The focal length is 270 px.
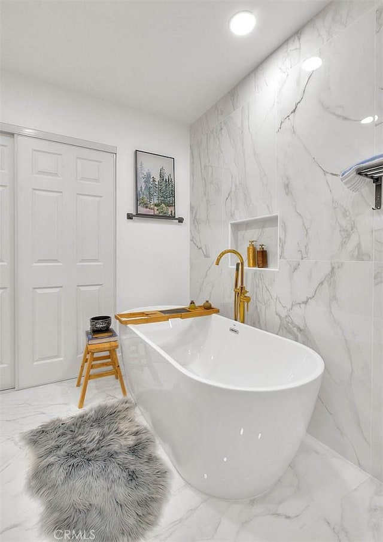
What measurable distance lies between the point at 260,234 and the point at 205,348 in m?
1.07

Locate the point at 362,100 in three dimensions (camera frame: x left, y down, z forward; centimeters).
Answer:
(-87, -87, 139)

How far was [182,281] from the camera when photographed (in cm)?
302

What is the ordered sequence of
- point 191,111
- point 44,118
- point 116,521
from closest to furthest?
1. point 116,521
2. point 44,118
3. point 191,111

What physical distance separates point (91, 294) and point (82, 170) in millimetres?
1129

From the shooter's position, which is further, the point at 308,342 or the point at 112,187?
the point at 112,187

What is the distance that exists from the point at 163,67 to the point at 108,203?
3.92ft

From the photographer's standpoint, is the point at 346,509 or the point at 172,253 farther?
the point at 172,253

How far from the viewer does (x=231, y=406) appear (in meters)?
1.04

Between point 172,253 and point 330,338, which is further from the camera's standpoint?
point 172,253

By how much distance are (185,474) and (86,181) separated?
2.34 metres

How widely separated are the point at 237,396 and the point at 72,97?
2724 millimetres

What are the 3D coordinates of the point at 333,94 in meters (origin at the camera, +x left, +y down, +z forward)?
(-0.80, -0.99, 1.53)

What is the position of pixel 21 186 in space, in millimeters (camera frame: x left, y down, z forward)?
(1383, -688, 2230)

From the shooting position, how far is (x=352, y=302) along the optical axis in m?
1.46

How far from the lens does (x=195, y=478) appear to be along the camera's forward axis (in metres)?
1.26

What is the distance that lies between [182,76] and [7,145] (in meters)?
1.53

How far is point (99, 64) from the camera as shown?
210cm

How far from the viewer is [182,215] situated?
2996 mm

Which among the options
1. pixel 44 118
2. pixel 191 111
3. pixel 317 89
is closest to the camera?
pixel 317 89

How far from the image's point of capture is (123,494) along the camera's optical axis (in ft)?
4.09

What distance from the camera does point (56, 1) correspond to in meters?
1.60

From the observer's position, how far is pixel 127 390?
7.47 feet
